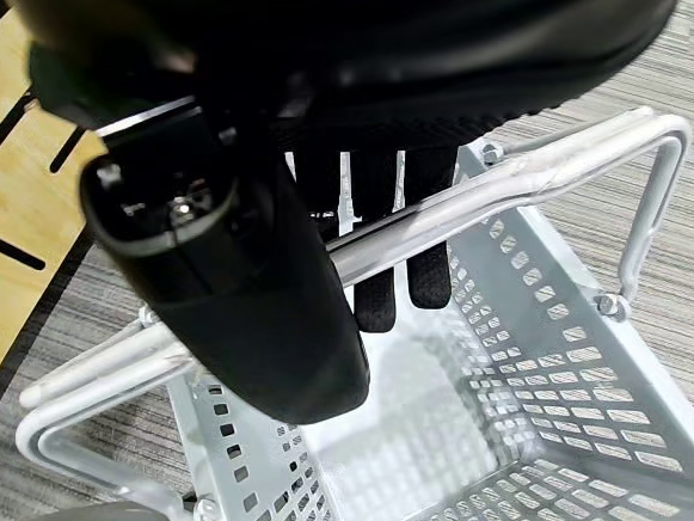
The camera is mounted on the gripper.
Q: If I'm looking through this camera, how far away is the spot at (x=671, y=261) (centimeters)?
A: 67.9 centimetres.
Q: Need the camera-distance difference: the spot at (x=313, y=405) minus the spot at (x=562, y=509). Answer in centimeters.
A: -19.4 centimetres.
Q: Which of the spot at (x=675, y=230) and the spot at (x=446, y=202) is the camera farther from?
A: The spot at (x=675, y=230).
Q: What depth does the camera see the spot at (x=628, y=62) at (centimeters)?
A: 6.5 centimetres.
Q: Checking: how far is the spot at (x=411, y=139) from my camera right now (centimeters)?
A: 7.5 centimetres.
